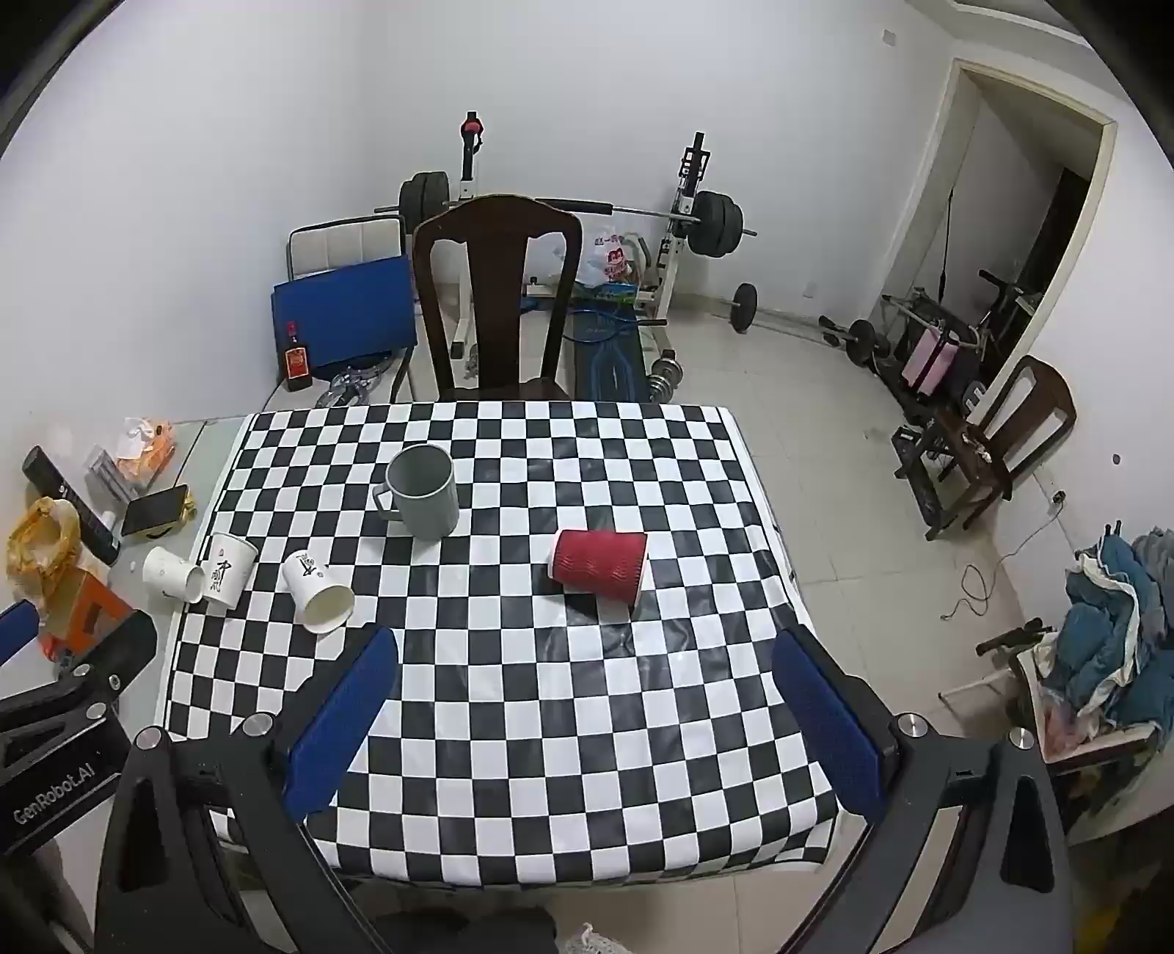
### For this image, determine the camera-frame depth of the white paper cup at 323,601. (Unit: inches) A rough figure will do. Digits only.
18

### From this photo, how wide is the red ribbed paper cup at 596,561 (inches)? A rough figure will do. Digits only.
3

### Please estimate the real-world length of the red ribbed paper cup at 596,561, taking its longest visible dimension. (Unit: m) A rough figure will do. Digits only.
0.11

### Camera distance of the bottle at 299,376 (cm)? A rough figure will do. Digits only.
111

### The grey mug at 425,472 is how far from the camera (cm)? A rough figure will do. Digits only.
55

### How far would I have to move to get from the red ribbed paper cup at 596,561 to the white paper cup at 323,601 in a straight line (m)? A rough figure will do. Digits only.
0.32

